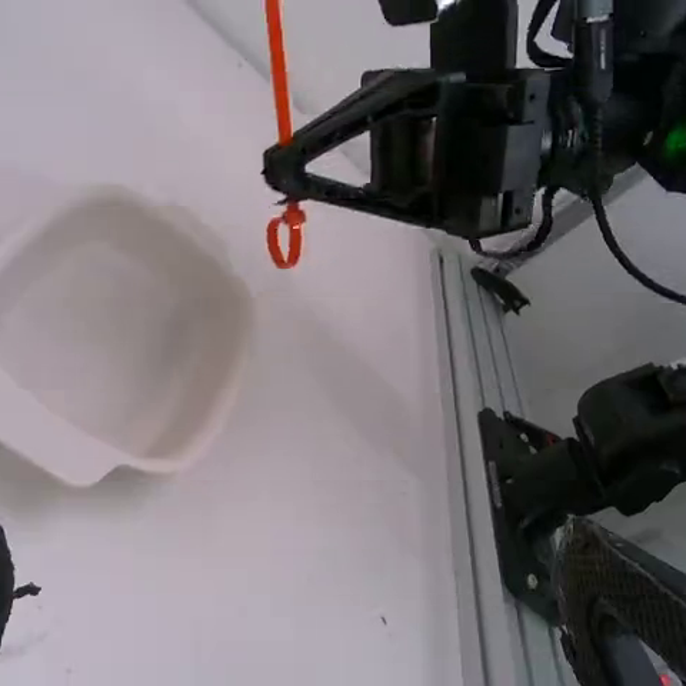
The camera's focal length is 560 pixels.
Looking at the gripper, is the white bowl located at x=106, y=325 off to its left or its right? Answer in a sentence.
To line up with the white bowl, the gripper must shift left.
If we only count the gripper's forward direction, how far is the white bowl from the fingertips? Answer in a sentence.
The approach depth from the fingertips to the white bowl is about 24.7 cm.
